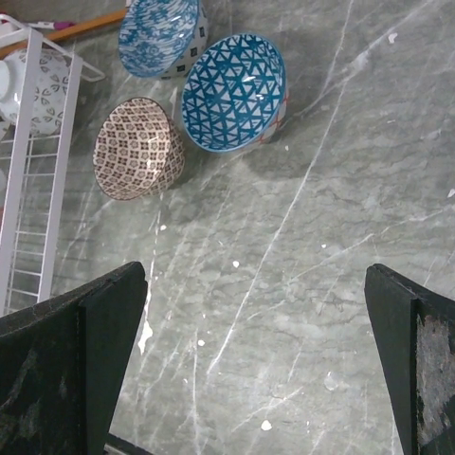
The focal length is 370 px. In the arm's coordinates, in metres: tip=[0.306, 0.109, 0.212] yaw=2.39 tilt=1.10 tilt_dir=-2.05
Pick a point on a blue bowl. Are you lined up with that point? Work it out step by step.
Blue bowl: at (235, 90)
Going straight down, the gripper lands at: (374, 274)
Error right in the picture ≈ -0.135 m
Error up in the picture ≈ 0.197 m
Picture right, in the arm's axes = (cos(yaw), sin(yaw)) = (cos(2.39), sin(2.39)) = (-0.731, 0.683)
Picture up, in the arm's axes = (-sin(yaw), cos(yaw)) = (-0.683, -0.731)
Move = error right * picture right + error up * picture up = -0.135 * (-0.731, 0.683) + 0.197 * (-0.683, -0.731) = (-0.036, -0.236) m
Goal = tip + move = (0.306, 0.109) + (-0.036, -0.236) = (0.270, -0.127) m
Length of the move = sqrt((-0.036)^2 + (-0.236)^2) = 0.239 m
Lined up (within 0.02 m)? 0.239 >= 0.02, so no
